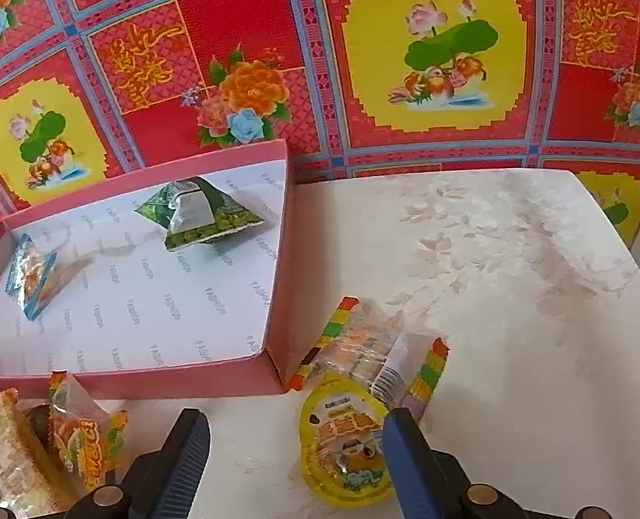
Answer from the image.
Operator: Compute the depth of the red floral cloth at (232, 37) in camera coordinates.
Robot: 216 mm.
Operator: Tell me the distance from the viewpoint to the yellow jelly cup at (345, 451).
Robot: 126 mm.
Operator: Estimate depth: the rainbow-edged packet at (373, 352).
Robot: 149 mm.
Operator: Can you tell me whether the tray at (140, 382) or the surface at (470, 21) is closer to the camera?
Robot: The tray at (140, 382).
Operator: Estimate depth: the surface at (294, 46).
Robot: 221 mm.
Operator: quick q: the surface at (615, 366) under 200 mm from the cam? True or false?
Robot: True.
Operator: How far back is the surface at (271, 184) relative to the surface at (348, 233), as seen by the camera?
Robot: 46 mm.
